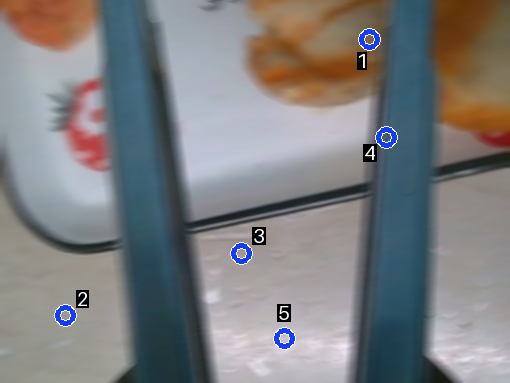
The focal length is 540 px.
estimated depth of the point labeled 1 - 19.1 cm
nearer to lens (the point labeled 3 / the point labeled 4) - The point labeled 4
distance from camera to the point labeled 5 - 26.6 cm
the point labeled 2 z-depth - 29.9 cm
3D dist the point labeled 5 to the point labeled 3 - 4.8 cm
